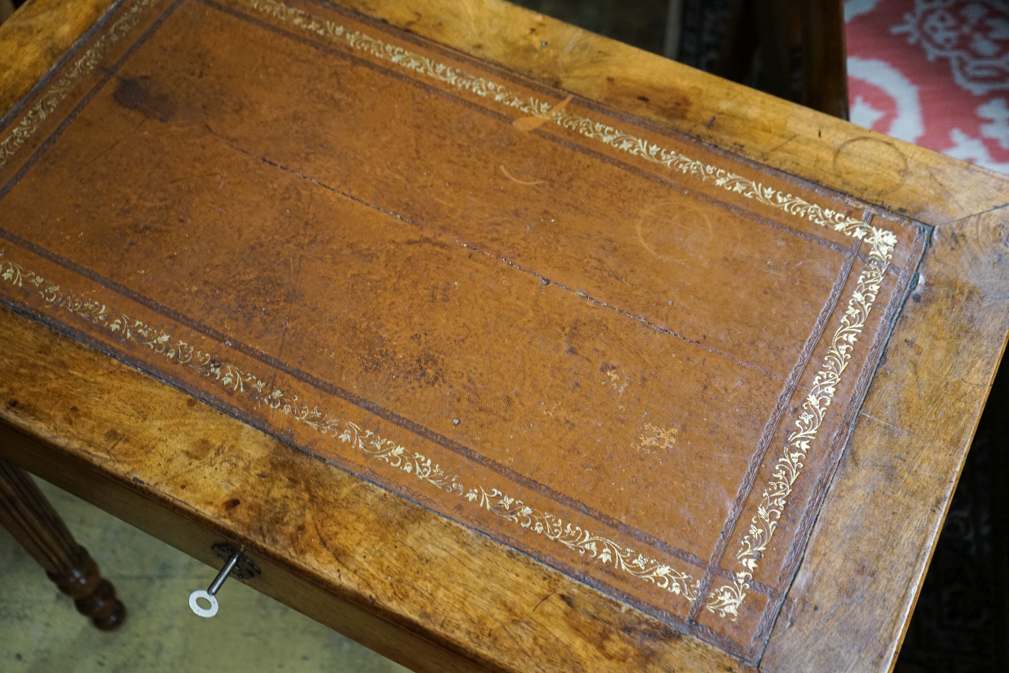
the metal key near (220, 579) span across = 25 millimeters
